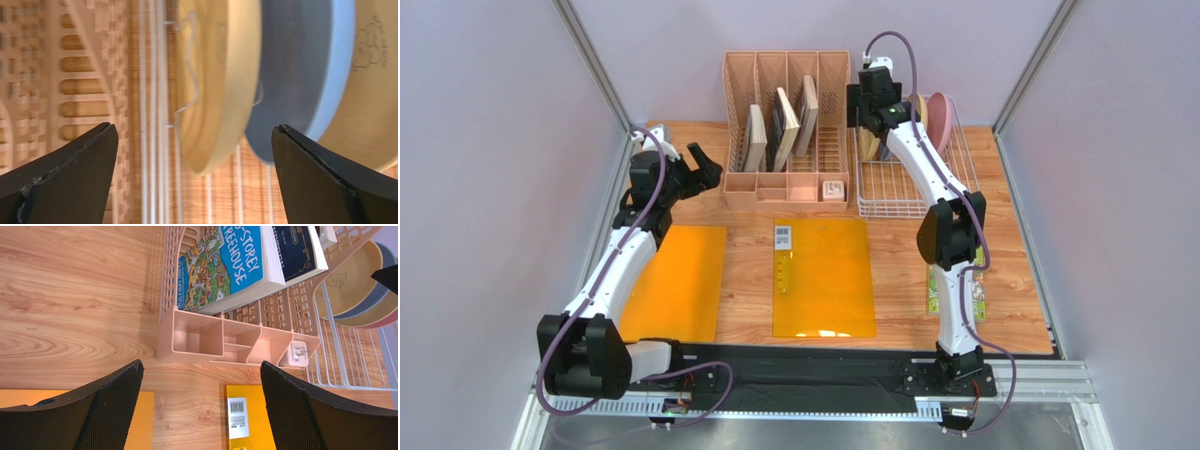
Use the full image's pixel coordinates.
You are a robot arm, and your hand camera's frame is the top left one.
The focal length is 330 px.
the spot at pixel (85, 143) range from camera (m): 0.116
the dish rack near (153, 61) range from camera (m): 0.348
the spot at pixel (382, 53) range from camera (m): 0.242
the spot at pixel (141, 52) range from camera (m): 0.347
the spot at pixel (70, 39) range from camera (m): 0.341
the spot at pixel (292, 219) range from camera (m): 0.123
